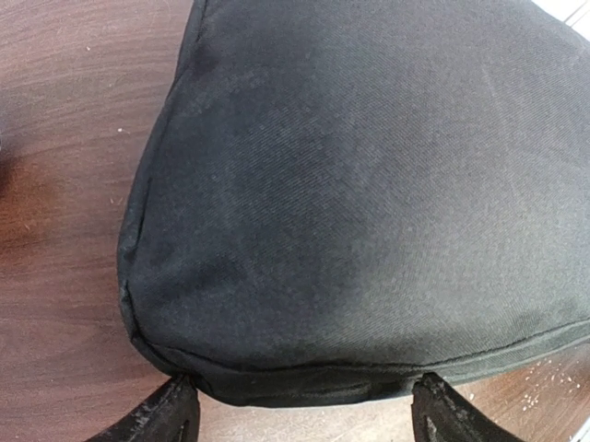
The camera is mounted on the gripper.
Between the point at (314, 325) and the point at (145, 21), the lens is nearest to the point at (314, 325).
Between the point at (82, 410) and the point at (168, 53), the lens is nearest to the point at (82, 410).
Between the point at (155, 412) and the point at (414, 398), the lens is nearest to the point at (155, 412).
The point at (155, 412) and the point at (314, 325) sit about 5.2 cm from each other.
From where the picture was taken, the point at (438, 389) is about 7.7 cm away.
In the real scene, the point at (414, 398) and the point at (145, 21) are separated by 35.0 cm, point to point.
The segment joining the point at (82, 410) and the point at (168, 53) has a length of 27.9 cm.
